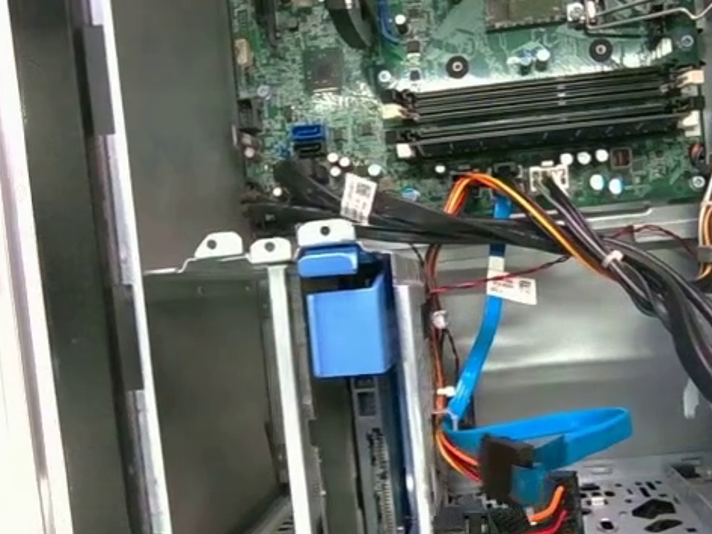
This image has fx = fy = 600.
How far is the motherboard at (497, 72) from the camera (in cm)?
31.2
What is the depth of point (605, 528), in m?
0.275
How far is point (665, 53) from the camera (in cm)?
31.0
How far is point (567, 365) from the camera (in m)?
0.339
